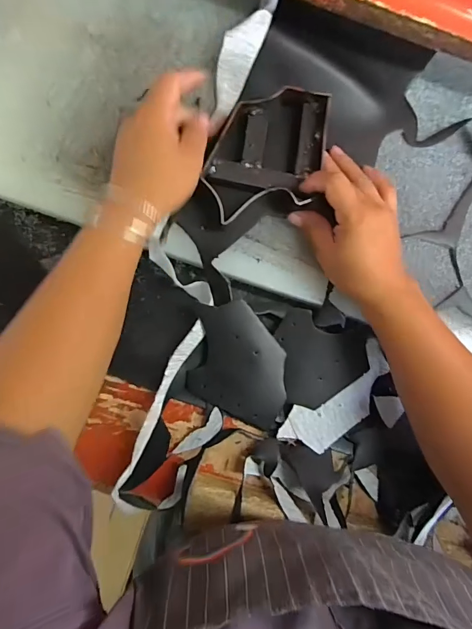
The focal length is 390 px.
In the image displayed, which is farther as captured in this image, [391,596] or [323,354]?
[323,354]

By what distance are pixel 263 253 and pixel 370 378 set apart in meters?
0.180

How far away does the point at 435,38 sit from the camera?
0.354m

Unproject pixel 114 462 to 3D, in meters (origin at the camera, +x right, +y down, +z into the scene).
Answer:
(-0.124, 0.151, 0.401)

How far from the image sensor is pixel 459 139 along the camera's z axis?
1.338 feet

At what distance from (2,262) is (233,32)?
0.312 m

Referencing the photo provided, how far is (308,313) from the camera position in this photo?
41.1 cm

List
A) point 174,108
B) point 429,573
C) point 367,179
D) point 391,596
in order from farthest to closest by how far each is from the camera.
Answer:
point 367,179, point 174,108, point 429,573, point 391,596

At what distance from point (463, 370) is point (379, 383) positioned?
0.345 ft

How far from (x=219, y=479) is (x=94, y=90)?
1.320 ft

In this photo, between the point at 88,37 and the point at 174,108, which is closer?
the point at 174,108

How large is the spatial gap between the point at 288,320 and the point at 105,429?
217 millimetres

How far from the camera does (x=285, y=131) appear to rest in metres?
0.399

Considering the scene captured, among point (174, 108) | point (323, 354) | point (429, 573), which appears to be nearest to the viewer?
point (429, 573)

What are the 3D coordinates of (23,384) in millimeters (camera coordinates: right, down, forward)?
(-151, 49, 280)

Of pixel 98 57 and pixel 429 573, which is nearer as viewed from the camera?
pixel 429 573

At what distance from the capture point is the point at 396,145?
0.406 metres

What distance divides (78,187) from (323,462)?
0.364 metres

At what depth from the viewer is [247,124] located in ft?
1.243

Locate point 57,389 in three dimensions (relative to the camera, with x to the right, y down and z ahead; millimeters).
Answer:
(-130, 54, 288)

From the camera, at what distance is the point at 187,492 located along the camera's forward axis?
14.52 inches

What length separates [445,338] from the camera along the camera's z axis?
0.346 metres

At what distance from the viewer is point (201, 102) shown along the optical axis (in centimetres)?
39.1
